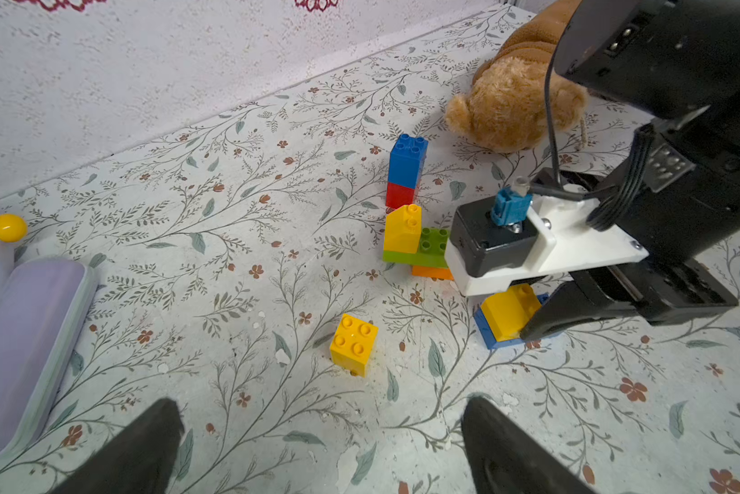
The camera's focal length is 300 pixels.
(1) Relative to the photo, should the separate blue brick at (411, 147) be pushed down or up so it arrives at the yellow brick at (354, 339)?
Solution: down
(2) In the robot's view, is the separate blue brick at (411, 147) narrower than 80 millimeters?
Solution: yes
